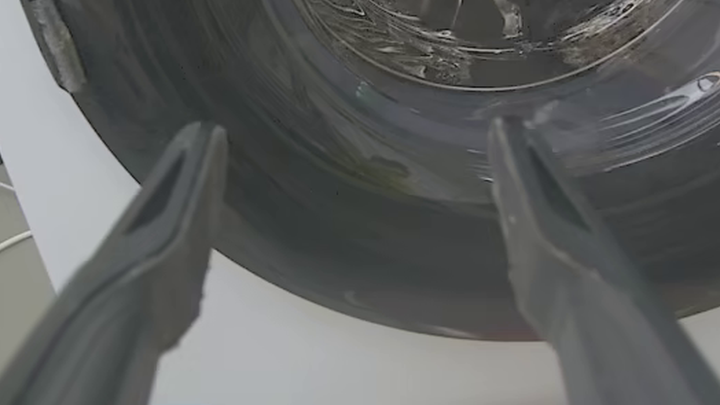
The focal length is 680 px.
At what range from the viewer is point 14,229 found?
946 millimetres

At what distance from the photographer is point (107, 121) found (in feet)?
1.057

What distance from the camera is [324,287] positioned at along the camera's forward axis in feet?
1.286

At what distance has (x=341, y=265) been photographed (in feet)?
1.267

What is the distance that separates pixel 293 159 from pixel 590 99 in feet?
0.601

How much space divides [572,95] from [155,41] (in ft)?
0.799

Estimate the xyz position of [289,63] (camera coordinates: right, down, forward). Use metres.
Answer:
(-0.038, -0.073, 0.351)

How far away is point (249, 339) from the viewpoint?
0.466 meters

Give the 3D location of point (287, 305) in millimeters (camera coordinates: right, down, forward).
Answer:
(-47, 65, 448)

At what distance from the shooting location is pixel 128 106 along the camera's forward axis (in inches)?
12.60

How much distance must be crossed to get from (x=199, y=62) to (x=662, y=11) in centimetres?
26.7

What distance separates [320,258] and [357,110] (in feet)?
0.278

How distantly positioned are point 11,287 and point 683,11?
81.3cm

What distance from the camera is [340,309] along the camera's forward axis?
1.315 ft

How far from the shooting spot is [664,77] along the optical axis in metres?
0.385

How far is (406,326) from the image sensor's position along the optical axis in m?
0.410

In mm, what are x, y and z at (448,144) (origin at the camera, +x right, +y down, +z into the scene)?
(51, -34, 392)

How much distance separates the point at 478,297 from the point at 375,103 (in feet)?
0.417
